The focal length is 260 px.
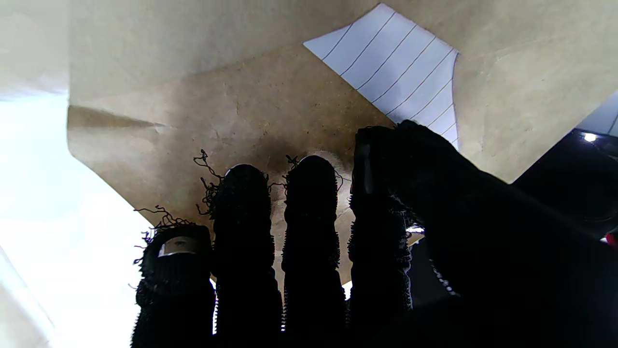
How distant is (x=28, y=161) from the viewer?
32.4 centimetres

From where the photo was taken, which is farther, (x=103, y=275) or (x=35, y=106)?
(x=103, y=275)

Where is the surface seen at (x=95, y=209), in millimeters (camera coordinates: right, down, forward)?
(-303, 52, 379)

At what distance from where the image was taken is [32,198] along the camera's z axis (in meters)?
0.338

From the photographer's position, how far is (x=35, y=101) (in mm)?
311

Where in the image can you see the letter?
(401,77)

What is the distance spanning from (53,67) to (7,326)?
14.57 inches

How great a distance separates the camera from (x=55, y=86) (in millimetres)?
316

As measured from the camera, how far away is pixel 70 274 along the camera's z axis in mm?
388

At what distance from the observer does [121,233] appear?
0.409 metres

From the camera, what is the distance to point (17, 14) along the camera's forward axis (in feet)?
0.920

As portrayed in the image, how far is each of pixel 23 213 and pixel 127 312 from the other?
0.227 m

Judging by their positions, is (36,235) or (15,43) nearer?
(15,43)

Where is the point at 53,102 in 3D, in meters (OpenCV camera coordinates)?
(-0.309, -0.088, 0.320)

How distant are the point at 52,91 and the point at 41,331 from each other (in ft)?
1.175

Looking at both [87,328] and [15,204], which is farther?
[87,328]

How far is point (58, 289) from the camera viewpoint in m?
0.385

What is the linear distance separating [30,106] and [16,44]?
0.223 ft
